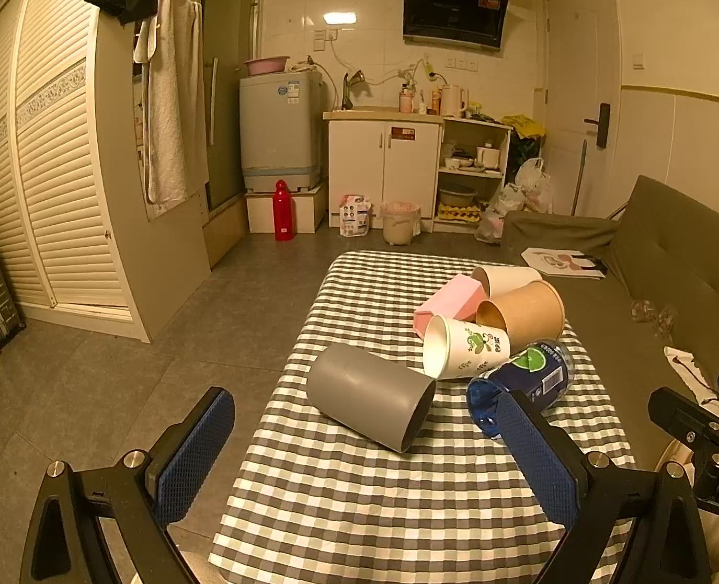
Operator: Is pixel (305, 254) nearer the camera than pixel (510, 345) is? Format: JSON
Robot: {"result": false}
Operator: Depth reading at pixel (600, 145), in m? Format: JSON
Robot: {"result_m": 1.20}
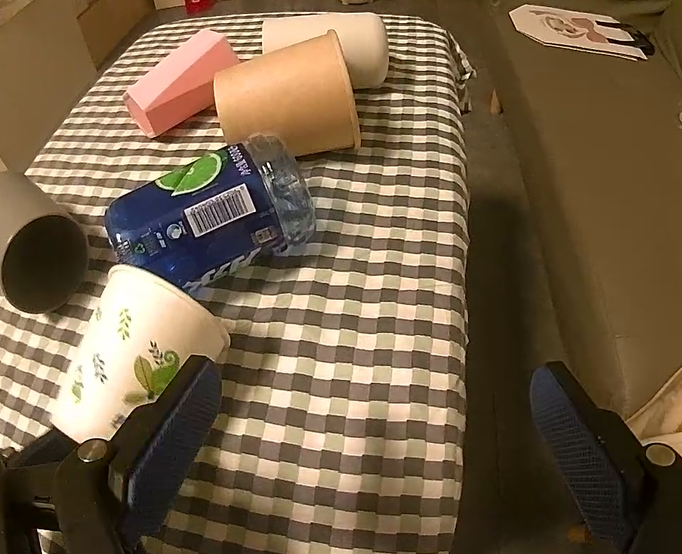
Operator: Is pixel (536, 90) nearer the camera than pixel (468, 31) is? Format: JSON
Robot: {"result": true}
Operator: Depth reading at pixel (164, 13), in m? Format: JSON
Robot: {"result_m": 1.65}
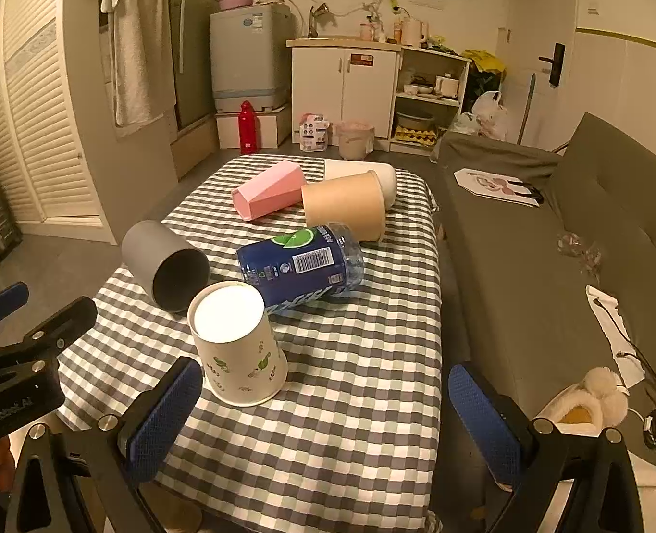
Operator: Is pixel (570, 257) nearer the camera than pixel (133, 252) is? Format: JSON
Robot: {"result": false}
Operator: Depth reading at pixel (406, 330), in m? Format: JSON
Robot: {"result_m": 0.27}
